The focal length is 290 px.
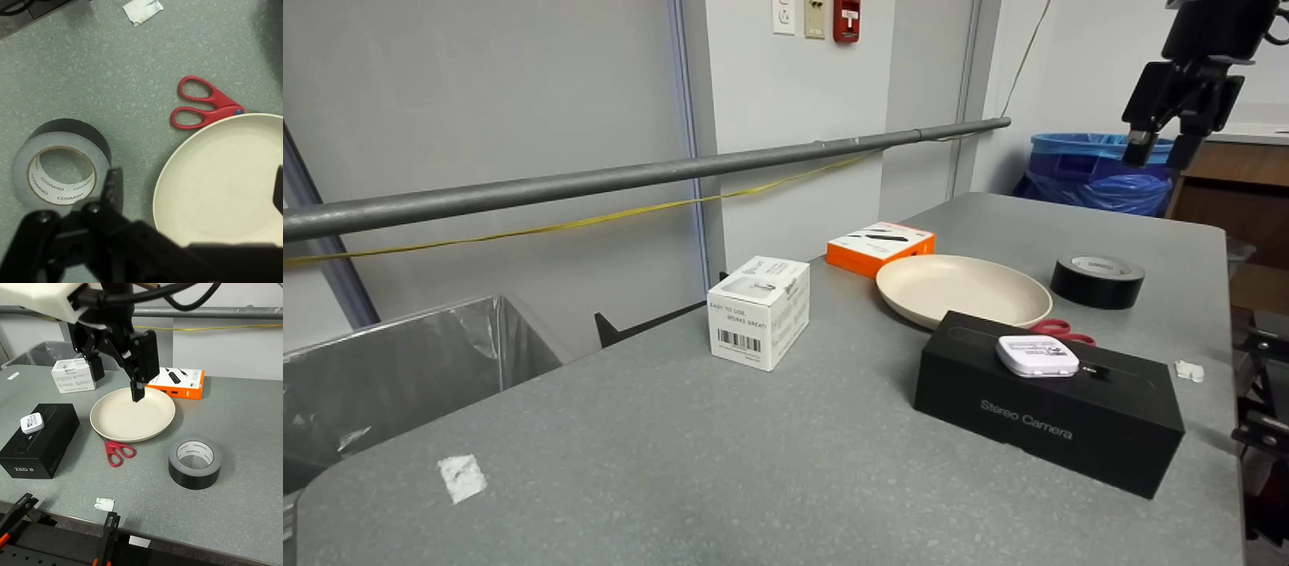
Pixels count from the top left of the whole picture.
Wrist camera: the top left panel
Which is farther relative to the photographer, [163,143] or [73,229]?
[163,143]

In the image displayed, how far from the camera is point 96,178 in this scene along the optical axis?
35.0cm

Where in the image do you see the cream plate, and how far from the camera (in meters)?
[239, 169], 0.412 meters

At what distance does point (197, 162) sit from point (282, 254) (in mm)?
313

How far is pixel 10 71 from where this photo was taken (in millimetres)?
346

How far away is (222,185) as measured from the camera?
0.419 m

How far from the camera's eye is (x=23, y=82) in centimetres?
35.2

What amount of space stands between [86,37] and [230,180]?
27.5 cm

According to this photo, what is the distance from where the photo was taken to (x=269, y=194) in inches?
16.95

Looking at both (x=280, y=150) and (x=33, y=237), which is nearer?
(x=33, y=237)

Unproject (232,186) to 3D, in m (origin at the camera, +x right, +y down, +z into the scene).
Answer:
(0.132, 0.065, 0.421)

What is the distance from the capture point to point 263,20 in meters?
0.348

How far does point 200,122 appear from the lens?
1.255ft

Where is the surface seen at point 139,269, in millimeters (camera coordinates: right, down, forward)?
(-1, 38, 86)

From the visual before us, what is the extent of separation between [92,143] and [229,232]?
0.869 ft

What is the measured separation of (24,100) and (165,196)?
0.736ft

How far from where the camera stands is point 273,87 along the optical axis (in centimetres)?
37.8

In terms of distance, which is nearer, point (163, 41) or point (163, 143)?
point (163, 41)
